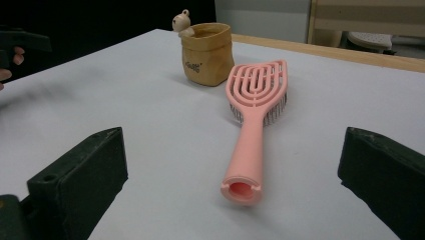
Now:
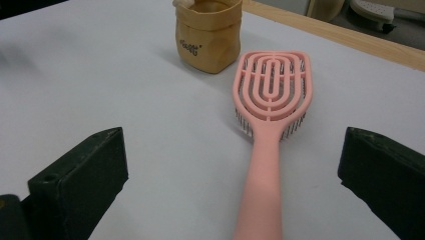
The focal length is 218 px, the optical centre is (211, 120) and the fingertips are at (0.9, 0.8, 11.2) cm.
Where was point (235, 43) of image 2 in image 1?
[229, 61]
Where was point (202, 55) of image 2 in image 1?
[203, 71]
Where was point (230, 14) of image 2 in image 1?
[221, 37]
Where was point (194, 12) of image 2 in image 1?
[194, 38]
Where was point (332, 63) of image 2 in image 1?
[313, 70]
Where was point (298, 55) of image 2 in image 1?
[278, 62]
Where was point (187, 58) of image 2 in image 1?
[192, 76]
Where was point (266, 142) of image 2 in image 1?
[252, 121]
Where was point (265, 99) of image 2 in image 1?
[251, 92]
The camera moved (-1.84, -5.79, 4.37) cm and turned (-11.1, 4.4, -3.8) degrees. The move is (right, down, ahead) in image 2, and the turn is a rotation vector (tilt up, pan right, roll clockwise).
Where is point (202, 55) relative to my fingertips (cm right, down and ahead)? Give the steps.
Same point in image 1: (203, 71)
Lens distortion: small
Without the rotation = (203, 71) rotated by (11.1, -4.4, 3.8) degrees = (190, 23)
Parallax in y = 23 - 55 = -32 px
Pixels from centre = 23 - 120 = -97 px
Depth = (focal length · move down - pixels from centre · move ahead) / parallax = (218 · (-5.79) - (-97) · 4.37) / (-32) = (-1262.22 - (-423.89)) / (-32) = -838.33 / (-32) = 26.2 cm
Right of the camera = (x - centre x) · depth / focal length = (202 - 211) · 26.2 / 218 = -1.1 cm
Down from the camera = (y - centre y) · depth / focal length = (55 - 120) · 26.2 / 218 = -7.8 cm
Offset = (right, down, depth) - fingertips = (-1.1, -7.8, 26.2) - (0.9, 0.8, 11.2) = (-2.0, -8.6, 15.0) cm
Would closing now pinch that exact spot? no
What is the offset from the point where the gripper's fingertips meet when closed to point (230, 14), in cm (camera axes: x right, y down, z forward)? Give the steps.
Same point in image 1: (221, 37)
Lens distortion: small
Without the rotation = (221, 37) rotated by (11.1, -4.4, 3.8) degrees = (212, -15)
Parallax in y = -15 - 14 = -29 px
Pixels from centre = -15 - 120 = -135 px
Depth = (focal length · move down - pixels from centre · move ahead) / parallax = (218 · (-5.79) - (-135) · 4.37) / (-29) = (-1262.22 - (-589.95)) / (-29) = -672.27 / (-29) = 23.2 cm
Right of the camera = (x - centre x) · depth / focal length = (230 - 211) · 23.2 / 218 = 2.0 cm
Down from the camera = (y - centre y) · depth / focal length = (14 - 120) · 23.2 / 218 = -11.3 cm
Offset = (right, down, depth) - fingertips = (2.0, -11.3, 23.2) - (0.9, 0.8, 11.2) = (1.1, -12.1, 12.0) cm
Would closing now pinch that exact spot? no
